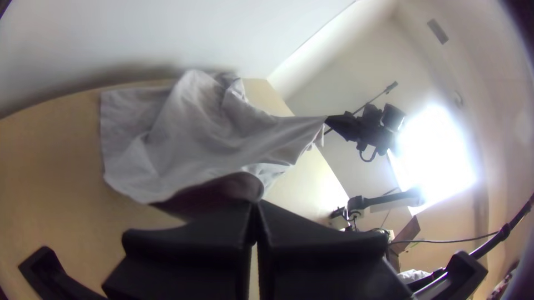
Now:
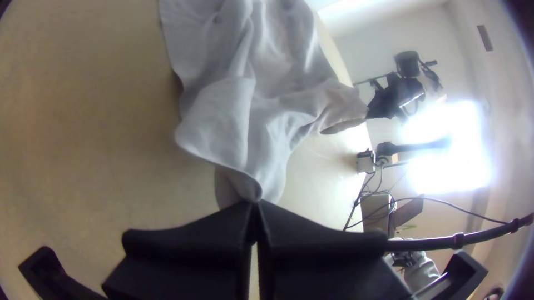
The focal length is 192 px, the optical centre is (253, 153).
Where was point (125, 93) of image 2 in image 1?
[101, 237]
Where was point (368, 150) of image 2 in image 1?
[339, 208]
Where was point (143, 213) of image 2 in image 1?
out of view
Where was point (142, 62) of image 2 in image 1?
[106, 209]
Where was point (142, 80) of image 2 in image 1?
[111, 224]
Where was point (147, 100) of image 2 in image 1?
[118, 240]
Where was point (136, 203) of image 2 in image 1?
out of view
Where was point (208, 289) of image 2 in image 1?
on the gripper
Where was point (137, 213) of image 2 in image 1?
out of view
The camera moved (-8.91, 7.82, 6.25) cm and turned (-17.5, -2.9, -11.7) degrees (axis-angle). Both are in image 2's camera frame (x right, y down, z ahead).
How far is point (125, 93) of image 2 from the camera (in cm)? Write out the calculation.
In image 1: (101, 237)
Lens distortion: too large to triangulate
Depth ≈ 17.1 cm
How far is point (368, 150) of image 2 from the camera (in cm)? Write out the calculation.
In image 1: (339, 208)
Lens distortion: too large to triangulate
Depth ≈ 62.2 cm
